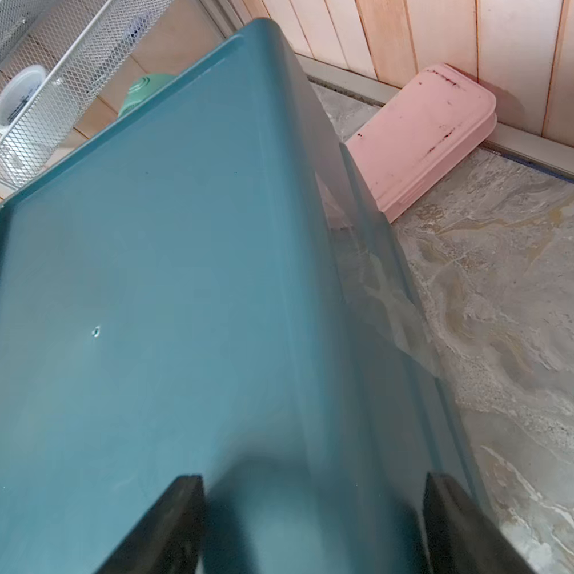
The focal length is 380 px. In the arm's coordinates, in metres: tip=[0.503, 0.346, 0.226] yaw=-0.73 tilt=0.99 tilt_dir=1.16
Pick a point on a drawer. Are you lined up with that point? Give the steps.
Drawer: pixel (157, 305)
Where the gripper would land if lowered vertically: (319, 495)
Error right in the picture ~ -0.054 m
Error up in the picture ~ 0.053 m
Picture right, in the arm's axes = (cos(yaw), sin(yaw)) = (cos(-0.73), sin(-0.73)) = (0.745, -0.667)
Picture up, in the arm's axes = (-sin(yaw), cos(yaw)) = (0.667, 0.745)
Move = error right * picture right + error up * picture up = -0.054 * (0.745, -0.667) + 0.053 * (0.667, 0.745) = (-0.005, 0.076) m
Goal = tip + move = (0.503, 0.346) + (-0.005, 0.076) = (0.498, 0.422) m
Length of the move = sqrt((-0.005)**2 + 0.076**2) = 0.076 m
Lined up (within 0.02 m)? 0.076 >= 0.02, so no
